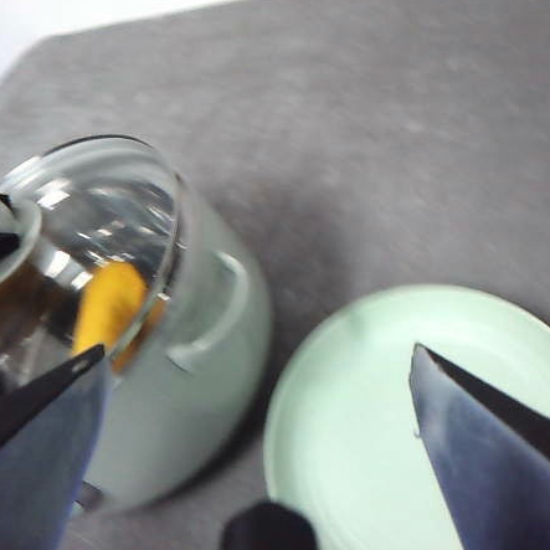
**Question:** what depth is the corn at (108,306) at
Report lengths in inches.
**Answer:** 17 in

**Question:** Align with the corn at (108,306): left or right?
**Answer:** Left

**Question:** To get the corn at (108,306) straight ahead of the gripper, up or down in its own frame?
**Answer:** Down

